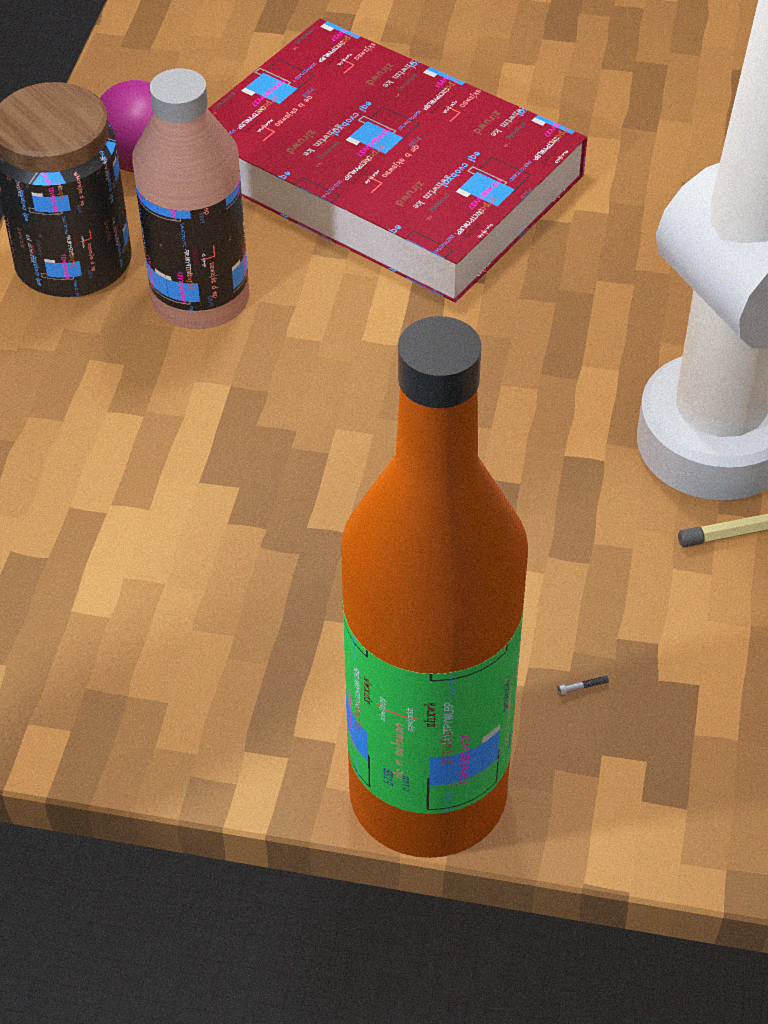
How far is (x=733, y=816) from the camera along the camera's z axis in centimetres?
90.4

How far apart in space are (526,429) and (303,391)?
5.07 inches

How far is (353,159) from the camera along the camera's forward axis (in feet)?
3.816

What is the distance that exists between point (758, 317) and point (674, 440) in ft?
0.357

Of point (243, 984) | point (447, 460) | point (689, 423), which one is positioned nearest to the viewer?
point (447, 460)

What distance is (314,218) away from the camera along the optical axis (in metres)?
1.161

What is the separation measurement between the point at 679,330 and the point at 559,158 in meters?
0.138

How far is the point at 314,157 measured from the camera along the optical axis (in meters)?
1.165

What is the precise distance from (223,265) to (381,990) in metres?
0.795

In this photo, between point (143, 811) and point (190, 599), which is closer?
point (143, 811)

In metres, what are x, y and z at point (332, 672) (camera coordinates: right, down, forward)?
(-0.026, 0.081, 0.958)

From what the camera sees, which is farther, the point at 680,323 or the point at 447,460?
the point at 680,323

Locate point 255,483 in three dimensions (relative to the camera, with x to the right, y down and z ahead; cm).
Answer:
(-7.0, -1.6, 103.8)

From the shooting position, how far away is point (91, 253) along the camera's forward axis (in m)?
1.104

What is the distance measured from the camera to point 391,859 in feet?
2.924

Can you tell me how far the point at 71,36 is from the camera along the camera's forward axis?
2.516m

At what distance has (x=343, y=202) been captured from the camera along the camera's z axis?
1.138 meters
